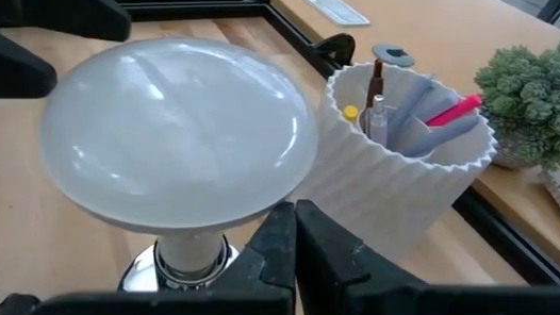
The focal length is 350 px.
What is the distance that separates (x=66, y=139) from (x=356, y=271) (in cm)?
9.4

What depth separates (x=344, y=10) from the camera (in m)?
0.719

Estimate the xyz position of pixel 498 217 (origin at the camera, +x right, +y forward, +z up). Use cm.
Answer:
(20.9, 33.7, -5.8)

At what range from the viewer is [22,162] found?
0.287 meters

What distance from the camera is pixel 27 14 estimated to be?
0.141 meters

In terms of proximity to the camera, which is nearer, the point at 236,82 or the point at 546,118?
the point at 236,82

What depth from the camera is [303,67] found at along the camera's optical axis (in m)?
0.506

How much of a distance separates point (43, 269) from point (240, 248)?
0.142m

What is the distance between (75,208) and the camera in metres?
0.267

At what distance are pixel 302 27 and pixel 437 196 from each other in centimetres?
50.3

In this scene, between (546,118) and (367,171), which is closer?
(367,171)

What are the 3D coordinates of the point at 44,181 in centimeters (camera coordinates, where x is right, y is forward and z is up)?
(-20.1, 27.8, -2.0)

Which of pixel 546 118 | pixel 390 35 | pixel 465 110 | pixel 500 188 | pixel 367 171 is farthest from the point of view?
pixel 390 35

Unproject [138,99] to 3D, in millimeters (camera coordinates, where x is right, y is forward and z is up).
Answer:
(-50, 118, 21)

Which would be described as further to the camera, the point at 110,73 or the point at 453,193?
the point at 453,193

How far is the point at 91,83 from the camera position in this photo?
0.118 metres

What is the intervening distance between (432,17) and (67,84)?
0.855 m

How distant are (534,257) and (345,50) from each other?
13.82 inches

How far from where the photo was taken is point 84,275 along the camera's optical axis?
0.232 metres

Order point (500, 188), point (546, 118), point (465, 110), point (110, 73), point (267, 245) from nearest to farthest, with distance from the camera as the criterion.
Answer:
point (267, 245) < point (110, 73) < point (465, 110) < point (546, 118) < point (500, 188)

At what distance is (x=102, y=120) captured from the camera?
11.1 cm

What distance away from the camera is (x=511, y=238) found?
0.322 metres

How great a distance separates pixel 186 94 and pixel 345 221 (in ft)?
0.531
